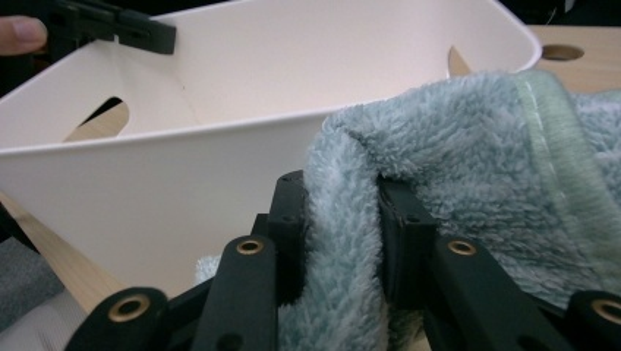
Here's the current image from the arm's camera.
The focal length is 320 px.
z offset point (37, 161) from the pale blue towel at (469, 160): 62 millimeters
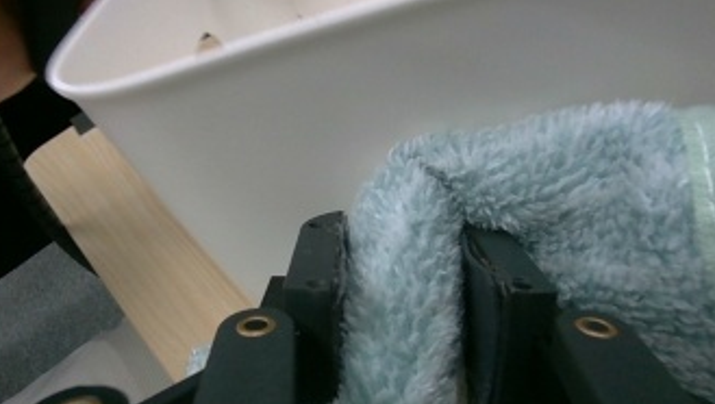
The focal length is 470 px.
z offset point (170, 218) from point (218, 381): 256 millimeters
